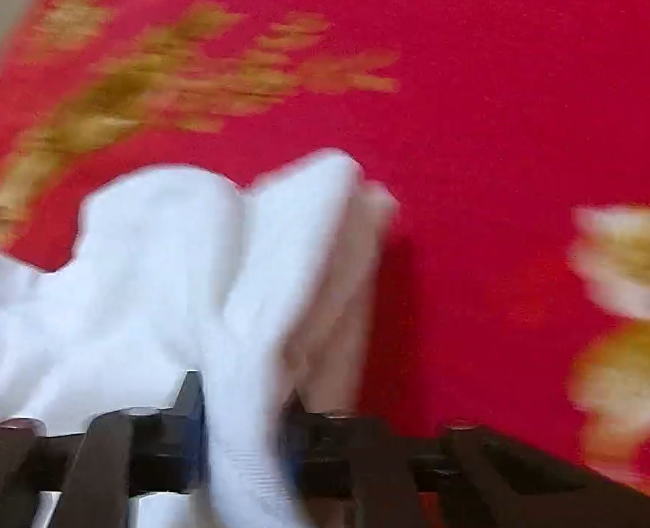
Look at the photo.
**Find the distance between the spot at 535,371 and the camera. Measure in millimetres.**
Approximately 189mm

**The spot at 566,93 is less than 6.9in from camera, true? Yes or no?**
No

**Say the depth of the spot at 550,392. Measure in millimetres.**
Approximately 181mm

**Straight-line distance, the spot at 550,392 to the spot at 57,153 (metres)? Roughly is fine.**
Approximately 0.52m

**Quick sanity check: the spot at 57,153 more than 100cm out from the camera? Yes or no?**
No

